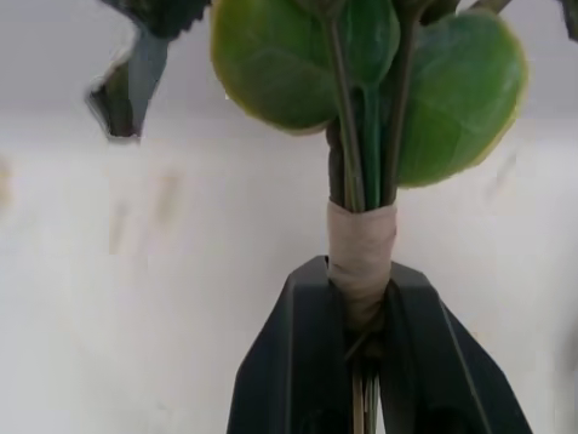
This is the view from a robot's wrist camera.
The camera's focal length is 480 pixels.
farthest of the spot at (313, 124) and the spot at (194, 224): spot at (194, 224)
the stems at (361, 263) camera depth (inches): 3.0
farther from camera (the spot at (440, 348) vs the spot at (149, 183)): spot at (149, 183)
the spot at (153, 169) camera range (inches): 9.7
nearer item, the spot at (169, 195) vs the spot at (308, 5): spot at (308, 5)
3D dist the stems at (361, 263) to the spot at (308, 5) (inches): 1.6
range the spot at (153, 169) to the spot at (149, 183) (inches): 0.3
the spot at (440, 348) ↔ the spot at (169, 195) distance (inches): 7.7
